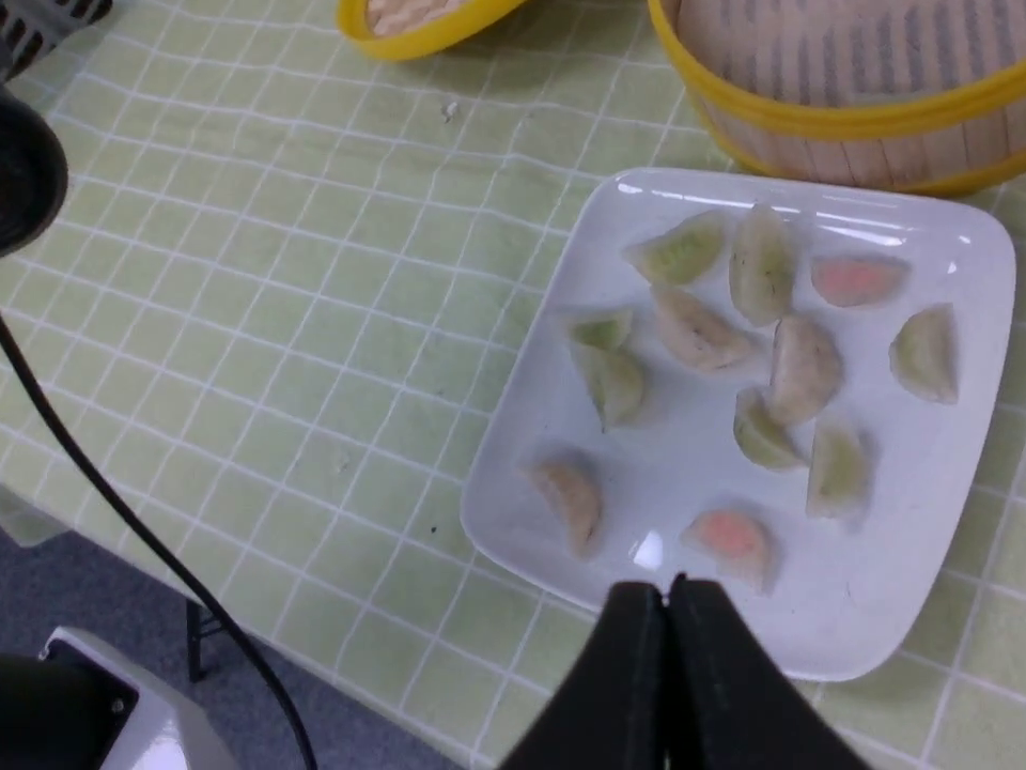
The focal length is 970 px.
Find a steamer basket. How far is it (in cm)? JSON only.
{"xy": [927, 65], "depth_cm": 49.1}
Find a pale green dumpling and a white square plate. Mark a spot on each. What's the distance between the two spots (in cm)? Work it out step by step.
Pale green dumpling: pixel (675, 255), depth ≈ 50.8 cm
White square plate: pixel (832, 618), depth ≈ 43.0 cm
Gap in the image plane ≈ 18.5 cm
Depth gap = 50.8 − 43.0 = 7.8 cm
Distance = √(gap in the image plane² + depth gap²) = √(18.5² + 7.8²) = 20.1 cm
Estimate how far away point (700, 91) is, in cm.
49.6
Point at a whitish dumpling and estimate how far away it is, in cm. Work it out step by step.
Pixel: (927, 343)
Edge pixels: (922, 311), (924, 399)
Apparent size = √((924 − 922)² + (399 − 311)²) = 88 px
Actual size ≈ 4.2 cm
Distance = focal length × actual size / apparent size = 970 × 4.2 / 88 = 46.3 cm
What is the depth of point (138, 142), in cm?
75.5
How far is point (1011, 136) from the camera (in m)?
0.450
